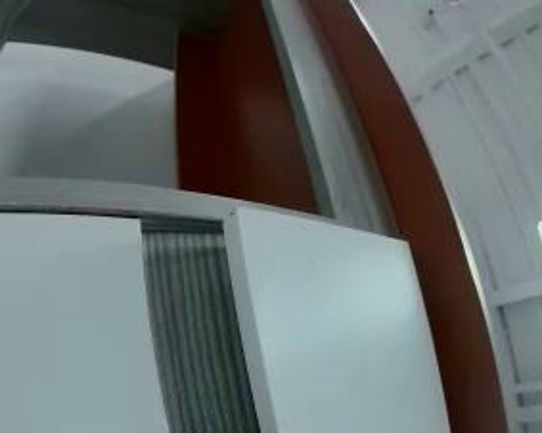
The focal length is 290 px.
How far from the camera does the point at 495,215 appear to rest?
6.176 feet

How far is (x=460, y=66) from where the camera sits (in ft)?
7.61

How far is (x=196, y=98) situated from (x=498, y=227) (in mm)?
2262

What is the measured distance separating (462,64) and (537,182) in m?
1.28

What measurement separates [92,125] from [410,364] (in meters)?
0.70

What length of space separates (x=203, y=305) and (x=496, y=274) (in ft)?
7.87

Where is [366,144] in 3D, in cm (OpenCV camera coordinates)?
(7.8, -6.3, 24.5)

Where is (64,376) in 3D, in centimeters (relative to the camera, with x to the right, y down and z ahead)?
(-5.9, 3.9, 6.5)

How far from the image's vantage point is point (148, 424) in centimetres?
6.9

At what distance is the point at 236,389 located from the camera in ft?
0.34

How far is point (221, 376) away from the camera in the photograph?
0.10 m

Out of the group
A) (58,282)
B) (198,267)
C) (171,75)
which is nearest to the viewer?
(58,282)

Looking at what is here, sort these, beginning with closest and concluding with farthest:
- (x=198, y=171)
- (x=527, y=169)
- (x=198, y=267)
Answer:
(x=198, y=267) → (x=198, y=171) → (x=527, y=169)

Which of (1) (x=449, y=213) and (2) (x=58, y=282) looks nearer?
(2) (x=58, y=282)

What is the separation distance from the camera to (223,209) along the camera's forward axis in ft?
0.38

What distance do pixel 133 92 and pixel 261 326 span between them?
765 millimetres

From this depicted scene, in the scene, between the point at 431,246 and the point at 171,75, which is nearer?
the point at 431,246

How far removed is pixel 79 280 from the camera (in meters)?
0.08

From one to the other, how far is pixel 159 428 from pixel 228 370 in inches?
1.44

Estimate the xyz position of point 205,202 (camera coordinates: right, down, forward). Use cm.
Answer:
(-2.4, -0.6, 11.3)

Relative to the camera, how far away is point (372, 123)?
0.832ft

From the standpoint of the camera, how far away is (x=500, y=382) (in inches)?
4.98

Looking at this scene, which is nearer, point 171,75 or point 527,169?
point 171,75
